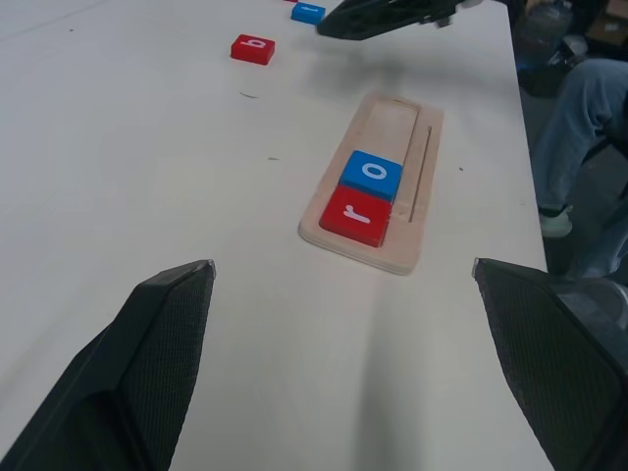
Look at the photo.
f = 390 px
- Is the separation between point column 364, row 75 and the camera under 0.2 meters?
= No
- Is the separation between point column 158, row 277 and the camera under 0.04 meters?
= No
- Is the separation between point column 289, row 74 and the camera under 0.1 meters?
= No
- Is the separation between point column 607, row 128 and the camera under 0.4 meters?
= No
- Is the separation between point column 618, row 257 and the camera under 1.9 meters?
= Yes
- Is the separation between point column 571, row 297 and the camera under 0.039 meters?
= No
